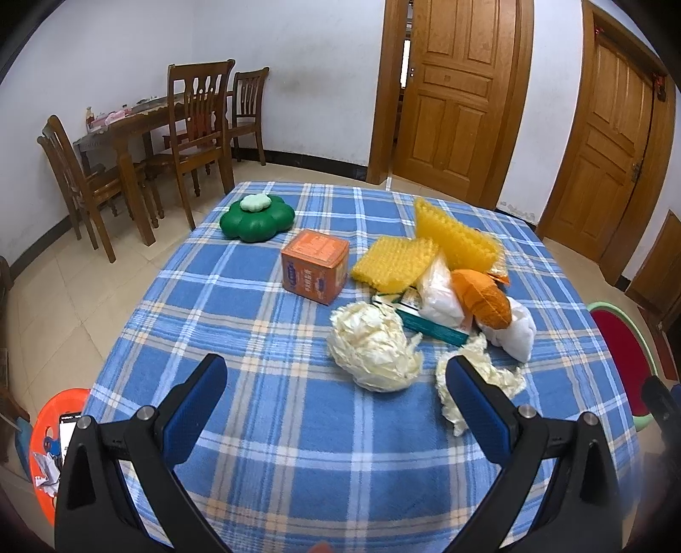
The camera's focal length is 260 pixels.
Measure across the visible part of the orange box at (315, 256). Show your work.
Actual size ≈ 6.0 cm
Edges: (304, 296), (323, 233)
Size in pixels = sqrt((323 - 304)^2 + (296 - 233)^2) = 66 px
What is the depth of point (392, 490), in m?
0.122
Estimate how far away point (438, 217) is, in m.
0.203
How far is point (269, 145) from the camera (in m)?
2.100
